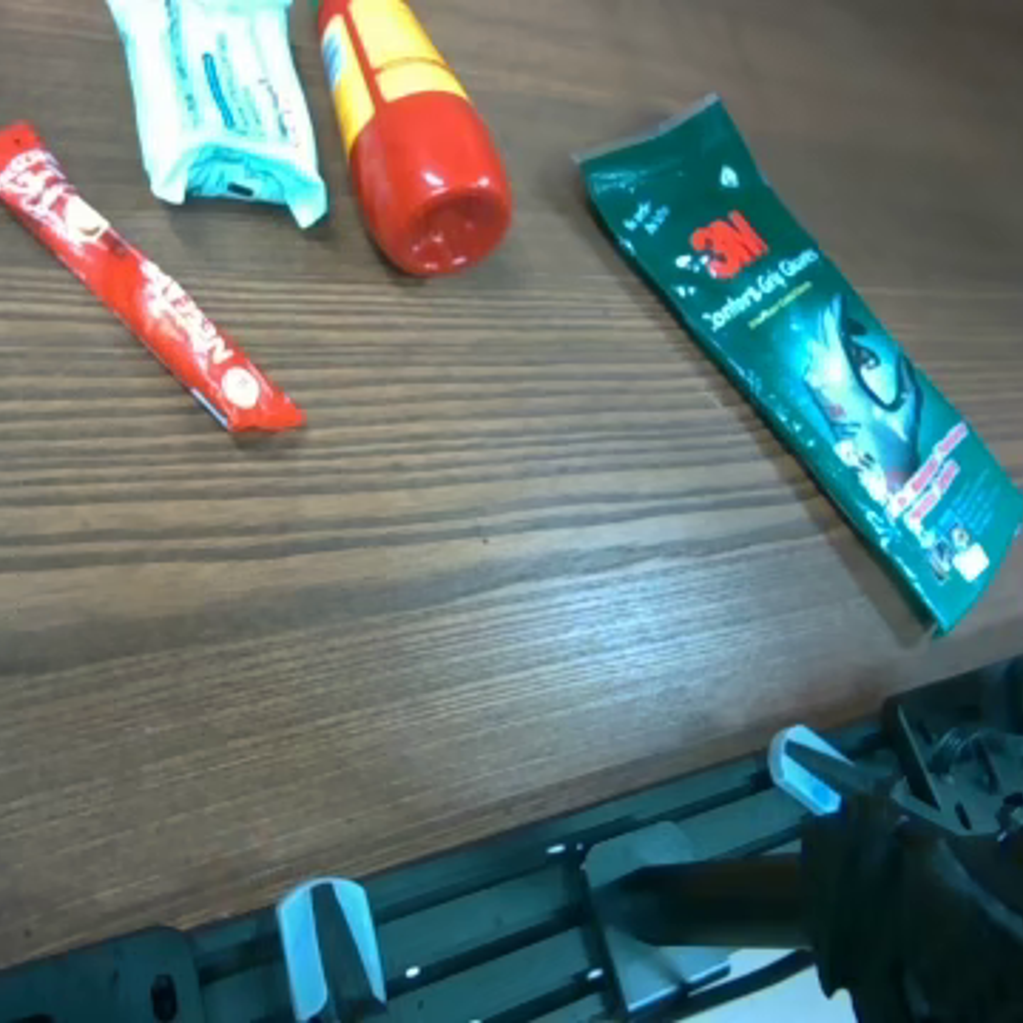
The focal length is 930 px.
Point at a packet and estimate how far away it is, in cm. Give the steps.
Pixel: (700, 223)
Endpoints: (641, 137), (986, 584)
Size in the image = √((986 - 641)² + (584 - 137)²) = 565 px
Actual size ≈ 28.8 cm
Depth = focal length · actual size / size in the image = 930 · 28.8 / 565 = 47.4 cm
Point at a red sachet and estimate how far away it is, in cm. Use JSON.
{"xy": [143, 296], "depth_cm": 33.0}
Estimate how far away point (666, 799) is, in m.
0.337
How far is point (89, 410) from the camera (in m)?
0.321
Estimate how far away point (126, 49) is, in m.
0.390
